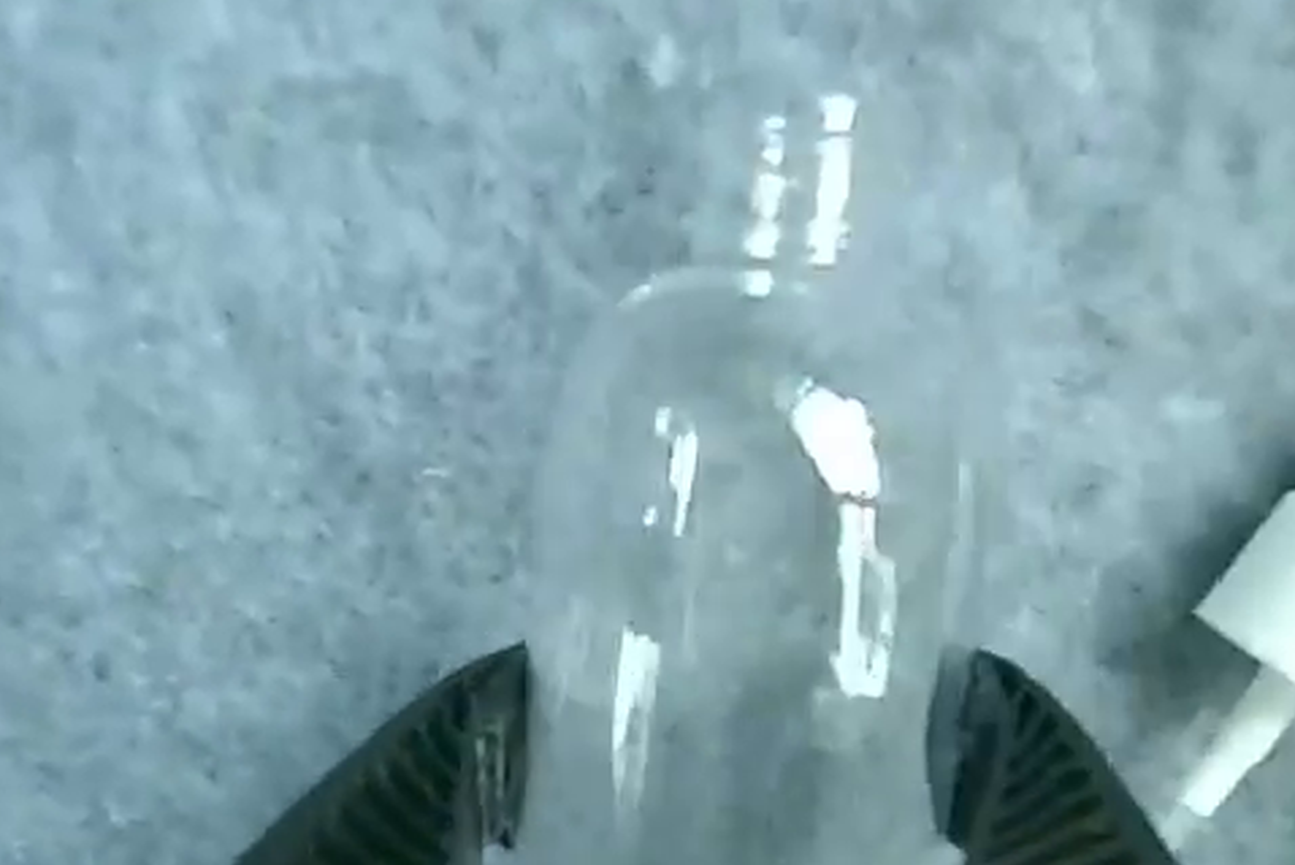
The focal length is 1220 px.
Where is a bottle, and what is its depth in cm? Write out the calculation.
Pixel: (757, 500)
Edge pixels: (533, 588), (949, 628)
Span in the image = √((949 - 533)² + (628 - 588)²) = 418 px
Real span ≈ 4.4 cm
Distance = focal length · real span / span in the image = 1220 · 4.4 / 418 = 12.8 cm
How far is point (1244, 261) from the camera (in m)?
0.127
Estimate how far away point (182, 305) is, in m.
0.130
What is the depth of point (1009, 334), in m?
0.128
